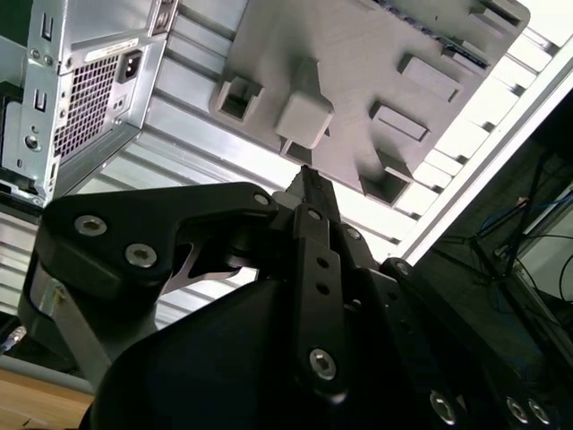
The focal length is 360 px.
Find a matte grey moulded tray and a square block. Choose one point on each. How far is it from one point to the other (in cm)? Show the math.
Matte grey moulded tray: at (358, 37), depth ≈ 30.6 cm
Square block: at (304, 117), depth ≈ 20.5 cm
Gap across the image ≈ 11.1 cm
Depth gap = 30.6 - 20.5 = 10.1 cm
Distance = sqrt(gap across the image^2 + depth gap^2) = sqrt(11.1^2 + 10.1^2) = 15.0 cm
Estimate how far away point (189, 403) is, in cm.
5.5
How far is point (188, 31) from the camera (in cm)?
31.5
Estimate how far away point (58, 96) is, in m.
0.180
